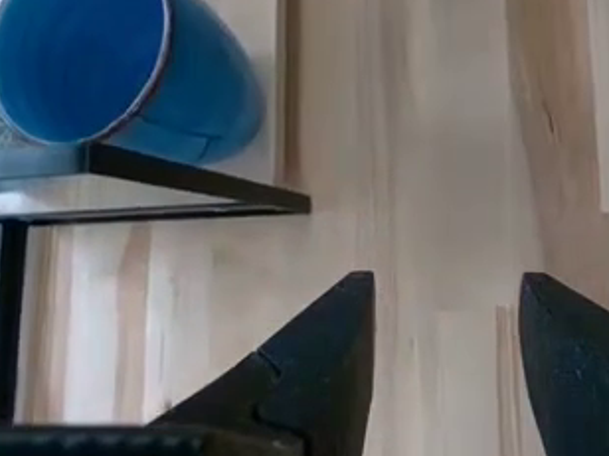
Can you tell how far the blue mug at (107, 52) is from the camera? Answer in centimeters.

31.2 centimetres

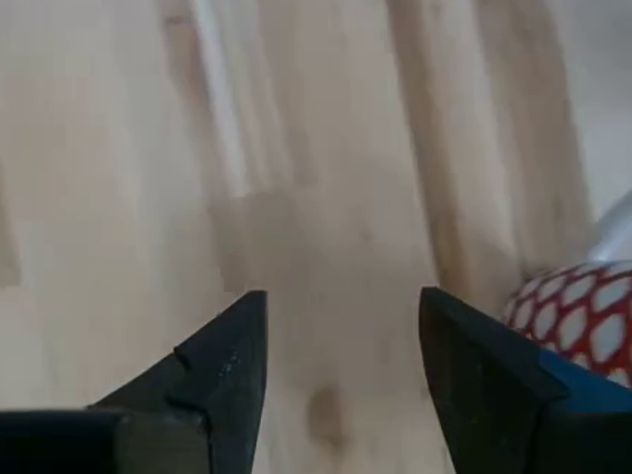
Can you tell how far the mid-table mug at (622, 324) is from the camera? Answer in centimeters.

15.7 centimetres

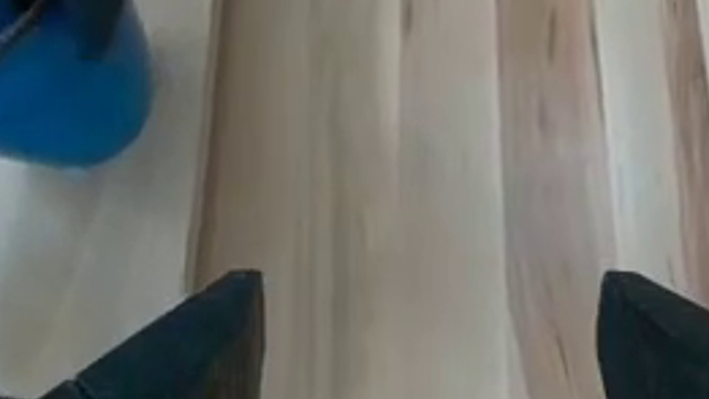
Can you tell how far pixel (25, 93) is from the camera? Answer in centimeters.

27.2 centimetres

